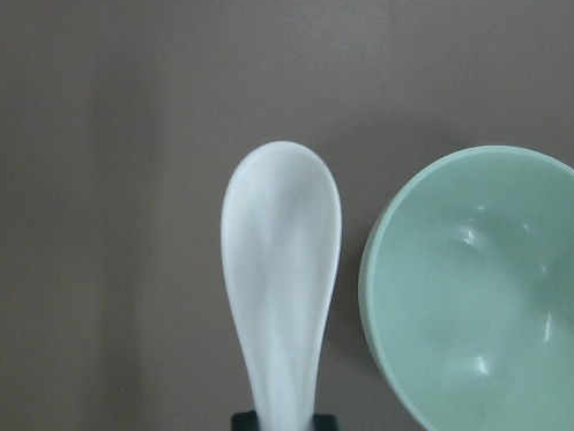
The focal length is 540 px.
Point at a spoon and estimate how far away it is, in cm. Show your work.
Location: (282, 217)
Opposite edges: (226, 285), (333, 285)
Size in pixels = 333 - 226 = 107 px
Real size ≈ 3.4 cm
Depth = focal length × real size / size in pixels = 540 × 3.4 / 107 = 17.2 cm
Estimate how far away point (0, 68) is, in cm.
27.5
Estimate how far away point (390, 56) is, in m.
0.307
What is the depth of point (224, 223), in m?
0.183
